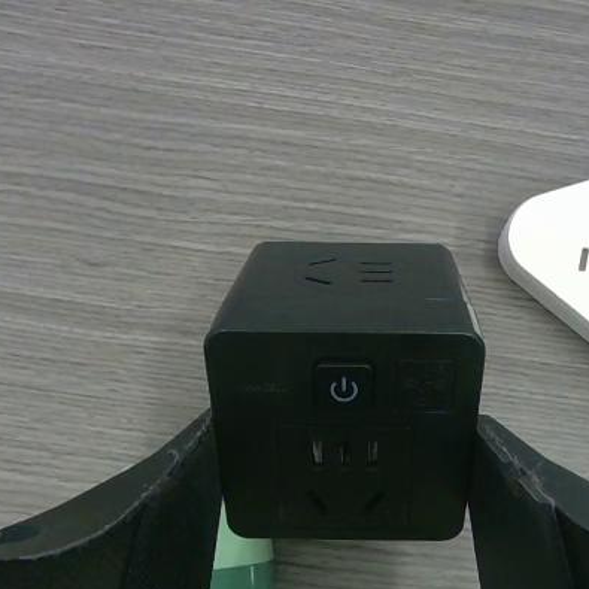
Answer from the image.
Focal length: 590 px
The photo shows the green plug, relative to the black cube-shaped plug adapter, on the left.
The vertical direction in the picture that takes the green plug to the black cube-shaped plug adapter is up.
